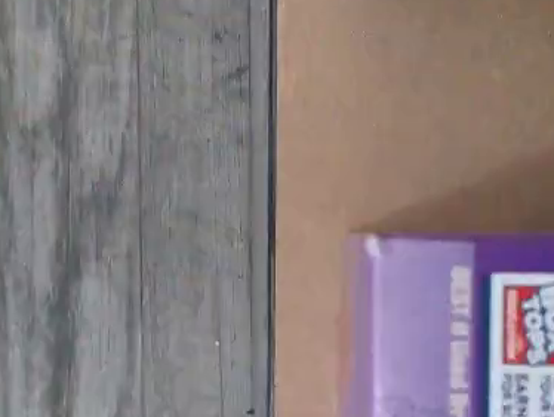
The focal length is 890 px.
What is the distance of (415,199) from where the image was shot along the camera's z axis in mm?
311

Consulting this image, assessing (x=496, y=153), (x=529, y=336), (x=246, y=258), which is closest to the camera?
(x=529, y=336)

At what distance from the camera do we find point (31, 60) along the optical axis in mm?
390

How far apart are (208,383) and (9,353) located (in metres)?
0.086

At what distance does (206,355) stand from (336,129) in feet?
0.411

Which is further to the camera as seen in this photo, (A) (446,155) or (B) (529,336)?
(A) (446,155)

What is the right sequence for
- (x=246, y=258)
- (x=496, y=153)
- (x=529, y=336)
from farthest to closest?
(x=246, y=258)
(x=496, y=153)
(x=529, y=336)

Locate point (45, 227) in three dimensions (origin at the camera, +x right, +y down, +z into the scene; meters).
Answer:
(-0.099, 0.009, 0.388)

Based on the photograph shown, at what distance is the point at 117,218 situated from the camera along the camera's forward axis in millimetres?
387

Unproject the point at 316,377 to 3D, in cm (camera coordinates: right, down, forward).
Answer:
(1.4, 6.0, 31.1)

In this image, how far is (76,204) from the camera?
388 millimetres

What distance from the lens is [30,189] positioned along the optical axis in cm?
38.9

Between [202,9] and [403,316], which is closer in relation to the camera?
[403,316]

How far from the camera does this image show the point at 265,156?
38.4cm

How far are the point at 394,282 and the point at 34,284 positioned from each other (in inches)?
11.96

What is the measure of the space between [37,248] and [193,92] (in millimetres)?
94

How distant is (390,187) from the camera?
31.2 centimetres

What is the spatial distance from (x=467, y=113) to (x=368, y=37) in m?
0.043

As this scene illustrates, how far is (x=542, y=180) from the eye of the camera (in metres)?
0.308

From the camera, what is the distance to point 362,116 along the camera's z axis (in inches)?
12.31

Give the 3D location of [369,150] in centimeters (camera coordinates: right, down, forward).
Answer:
(3.2, -2.0, 31.2)

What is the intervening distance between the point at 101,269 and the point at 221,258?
52 millimetres

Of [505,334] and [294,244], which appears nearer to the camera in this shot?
[505,334]
